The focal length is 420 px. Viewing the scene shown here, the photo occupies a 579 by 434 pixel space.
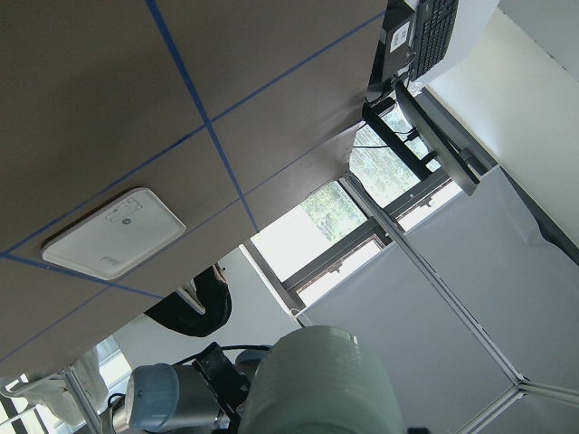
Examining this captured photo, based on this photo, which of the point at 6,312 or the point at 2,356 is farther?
the point at 2,356

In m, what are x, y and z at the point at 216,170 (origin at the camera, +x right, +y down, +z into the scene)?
(-0.155, -0.103, 0.894)

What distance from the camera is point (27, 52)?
0.425 meters

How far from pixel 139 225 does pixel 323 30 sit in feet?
1.728

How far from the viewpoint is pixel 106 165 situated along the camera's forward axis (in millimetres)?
654

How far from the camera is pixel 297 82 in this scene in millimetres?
801

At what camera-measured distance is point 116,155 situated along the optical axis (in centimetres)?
64.7

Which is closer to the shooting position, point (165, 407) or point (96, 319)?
point (165, 407)

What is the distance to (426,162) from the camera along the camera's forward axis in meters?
1.261

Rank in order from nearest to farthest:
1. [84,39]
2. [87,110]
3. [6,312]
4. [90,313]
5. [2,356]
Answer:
1. [84,39]
2. [87,110]
3. [6,312]
4. [2,356]
5. [90,313]

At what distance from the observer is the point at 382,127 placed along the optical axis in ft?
4.248

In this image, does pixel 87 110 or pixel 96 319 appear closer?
pixel 87 110

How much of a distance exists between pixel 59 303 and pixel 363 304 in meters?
1.932

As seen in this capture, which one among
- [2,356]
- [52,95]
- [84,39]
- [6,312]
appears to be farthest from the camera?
[2,356]

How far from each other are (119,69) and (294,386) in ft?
1.597

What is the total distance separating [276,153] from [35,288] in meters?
0.587

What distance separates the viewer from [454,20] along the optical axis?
1253 mm

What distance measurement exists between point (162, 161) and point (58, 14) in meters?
0.342

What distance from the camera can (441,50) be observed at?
1393 mm

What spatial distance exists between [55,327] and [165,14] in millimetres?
884

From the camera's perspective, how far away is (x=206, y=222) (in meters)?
1.104

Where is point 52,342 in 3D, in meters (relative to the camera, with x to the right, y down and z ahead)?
(-0.637, 0.332, 1.123)

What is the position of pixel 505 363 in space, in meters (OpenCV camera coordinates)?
(0.674, 0.455, 1.310)
